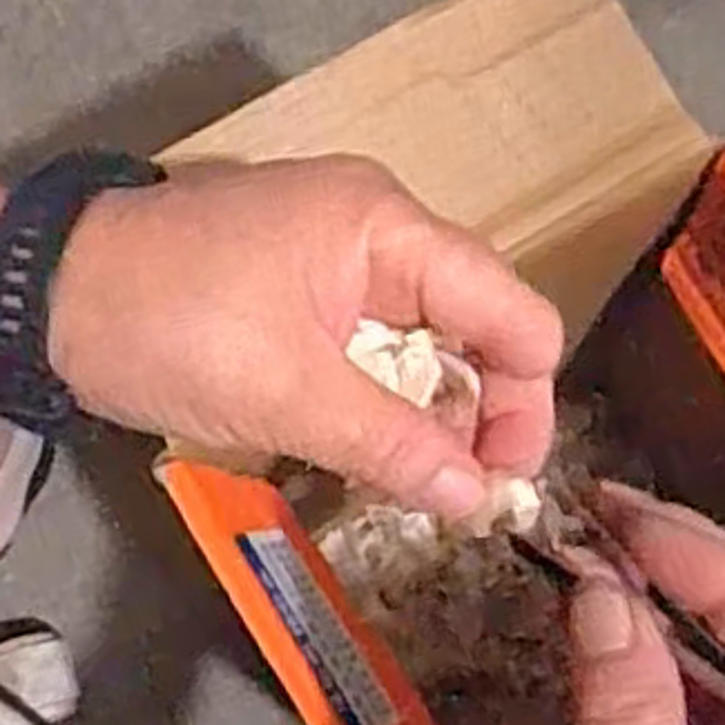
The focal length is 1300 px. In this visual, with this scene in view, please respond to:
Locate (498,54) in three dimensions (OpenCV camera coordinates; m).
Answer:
(0.043, -0.097, 0.412)

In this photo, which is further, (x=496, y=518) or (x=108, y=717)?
(x=108, y=717)

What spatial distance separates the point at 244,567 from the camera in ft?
1.337

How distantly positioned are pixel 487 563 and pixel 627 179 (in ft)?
0.952

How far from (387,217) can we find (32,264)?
0.243ft

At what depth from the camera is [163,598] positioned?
29.18 inches

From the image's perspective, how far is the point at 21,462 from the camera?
2.294 ft

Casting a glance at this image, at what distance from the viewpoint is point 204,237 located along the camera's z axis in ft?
0.900

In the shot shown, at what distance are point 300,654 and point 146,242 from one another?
0.172 m

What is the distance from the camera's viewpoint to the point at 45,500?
2.472 ft

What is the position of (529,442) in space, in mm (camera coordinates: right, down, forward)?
(40, 19, 307)

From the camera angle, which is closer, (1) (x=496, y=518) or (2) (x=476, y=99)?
(1) (x=496, y=518)

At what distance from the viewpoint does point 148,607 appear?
2.431 ft

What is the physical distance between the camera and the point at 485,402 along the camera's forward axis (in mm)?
312

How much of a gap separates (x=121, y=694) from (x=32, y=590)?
3.13 inches

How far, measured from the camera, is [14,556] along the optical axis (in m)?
0.751

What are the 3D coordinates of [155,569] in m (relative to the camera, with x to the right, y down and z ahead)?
(-0.118, 0.118, 0.745)

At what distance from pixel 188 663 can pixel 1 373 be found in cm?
47.9

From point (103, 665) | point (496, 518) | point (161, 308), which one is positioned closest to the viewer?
point (161, 308)

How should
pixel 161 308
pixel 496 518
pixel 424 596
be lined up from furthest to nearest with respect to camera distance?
pixel 424 596
pixel 496 518
pixel 161 308

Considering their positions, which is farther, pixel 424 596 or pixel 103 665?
pixel 103 665

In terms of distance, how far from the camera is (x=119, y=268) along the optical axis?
27.2cm

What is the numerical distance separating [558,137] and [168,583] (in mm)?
416
